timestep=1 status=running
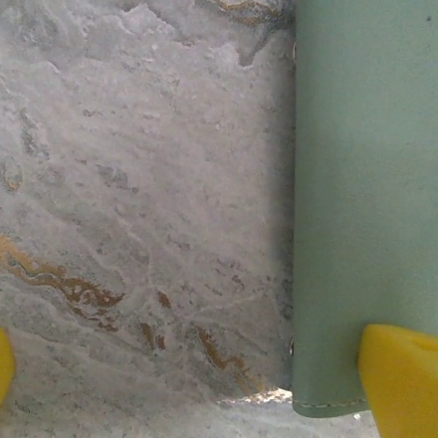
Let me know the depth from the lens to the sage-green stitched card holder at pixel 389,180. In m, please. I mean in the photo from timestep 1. 0.09
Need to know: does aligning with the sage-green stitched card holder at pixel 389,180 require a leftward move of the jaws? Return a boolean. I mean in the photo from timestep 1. false
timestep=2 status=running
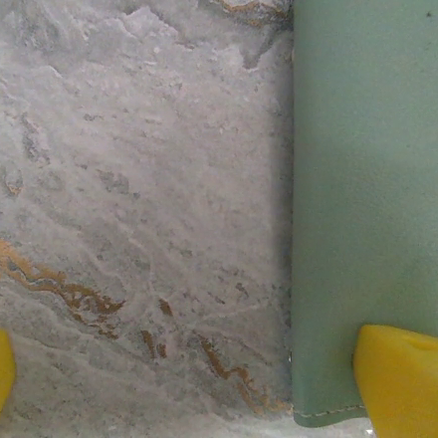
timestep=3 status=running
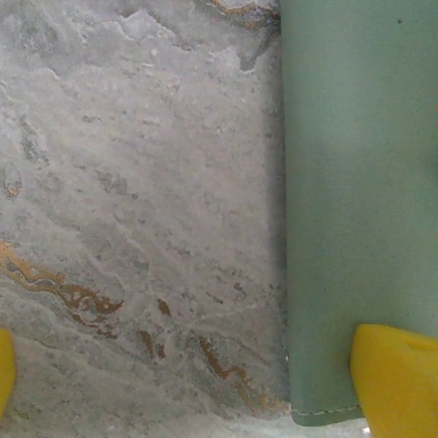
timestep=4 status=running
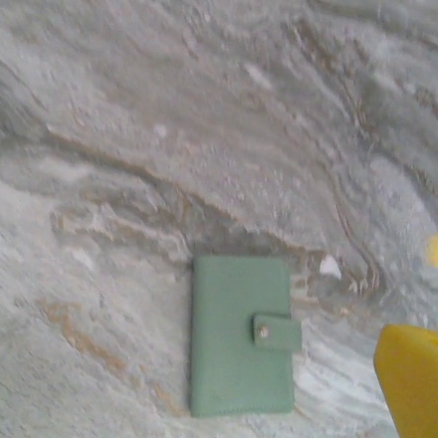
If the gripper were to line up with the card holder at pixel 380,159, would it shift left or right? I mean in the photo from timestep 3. right
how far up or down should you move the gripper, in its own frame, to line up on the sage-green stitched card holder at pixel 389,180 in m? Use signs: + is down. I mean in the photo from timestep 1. -0.04
